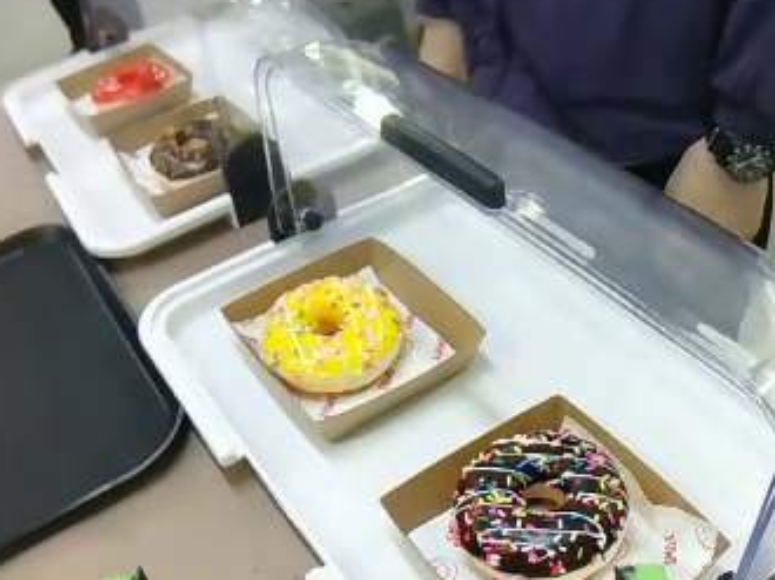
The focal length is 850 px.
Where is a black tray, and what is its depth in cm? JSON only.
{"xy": [1, 402], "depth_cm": 57.2}
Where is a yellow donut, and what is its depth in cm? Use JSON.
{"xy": [334, 332], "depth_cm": 56.5}
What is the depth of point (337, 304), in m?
0.566
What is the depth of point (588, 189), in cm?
39.3
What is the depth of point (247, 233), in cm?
70.6
